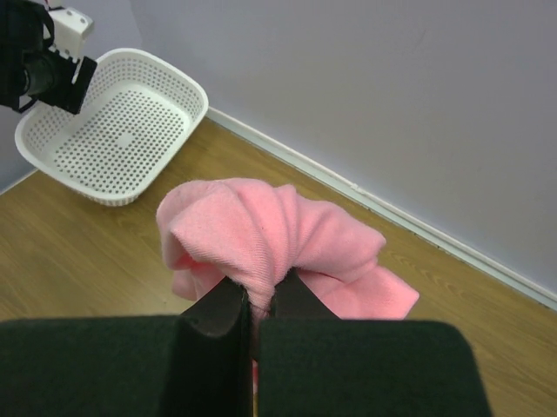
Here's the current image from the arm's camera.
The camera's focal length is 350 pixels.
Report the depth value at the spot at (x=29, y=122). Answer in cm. approx. 63.4 centimeters
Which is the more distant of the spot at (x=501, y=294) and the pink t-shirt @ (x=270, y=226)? the spot at (x=501, y=294)
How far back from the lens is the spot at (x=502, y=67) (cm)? approx. 41.6 centimeters
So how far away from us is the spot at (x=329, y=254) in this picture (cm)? approx. 13.0 centimeters
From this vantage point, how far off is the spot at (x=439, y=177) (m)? approx. 0.587 meters
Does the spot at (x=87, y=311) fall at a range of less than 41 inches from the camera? yes
